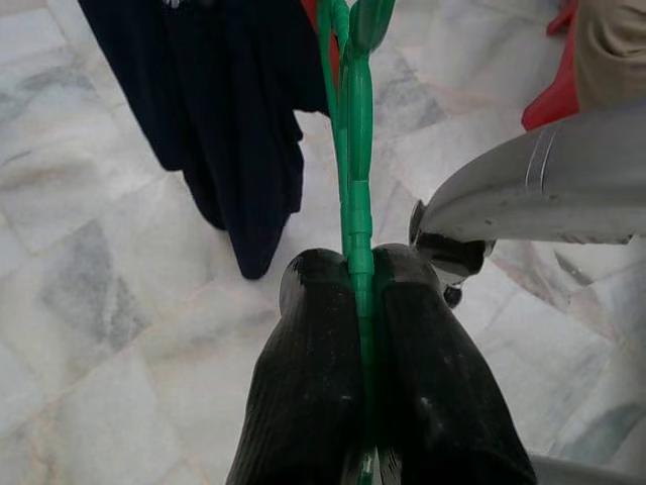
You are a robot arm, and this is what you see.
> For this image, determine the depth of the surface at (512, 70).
1008 millimeters
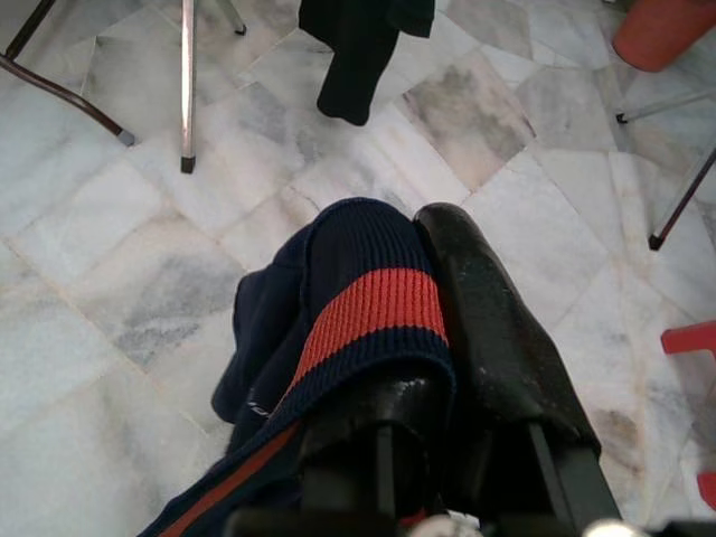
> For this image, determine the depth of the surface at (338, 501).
73 millimeters
